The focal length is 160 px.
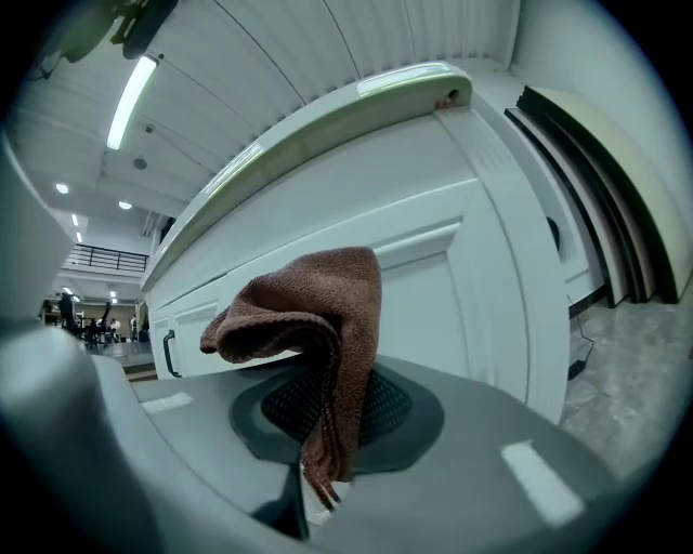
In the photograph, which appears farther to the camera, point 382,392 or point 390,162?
point 390,162

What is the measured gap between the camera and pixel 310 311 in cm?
8.4

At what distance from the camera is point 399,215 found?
12.6 cm

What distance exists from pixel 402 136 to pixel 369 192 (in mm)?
74

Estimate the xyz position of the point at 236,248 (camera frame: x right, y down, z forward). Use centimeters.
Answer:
(-15.0, -3.1, 19.7)

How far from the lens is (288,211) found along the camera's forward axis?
17.1 cm

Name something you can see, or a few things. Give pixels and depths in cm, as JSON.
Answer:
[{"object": "crumpled rust-brown cloth", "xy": [309, 326], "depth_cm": 7.8}]

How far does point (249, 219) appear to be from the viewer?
194 mm

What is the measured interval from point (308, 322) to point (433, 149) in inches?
7.06

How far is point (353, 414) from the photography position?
7.7 cm

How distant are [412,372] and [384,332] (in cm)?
6.2

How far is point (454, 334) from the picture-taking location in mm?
111

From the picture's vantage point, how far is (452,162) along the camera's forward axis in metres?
0.116

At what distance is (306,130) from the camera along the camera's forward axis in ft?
0.446

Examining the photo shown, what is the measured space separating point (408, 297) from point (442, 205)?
0.261 ft

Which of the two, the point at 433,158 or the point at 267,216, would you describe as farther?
the point at 267,216

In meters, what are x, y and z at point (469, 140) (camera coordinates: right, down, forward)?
(0.119, -0.128, 0.110)

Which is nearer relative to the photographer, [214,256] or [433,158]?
[433,158]
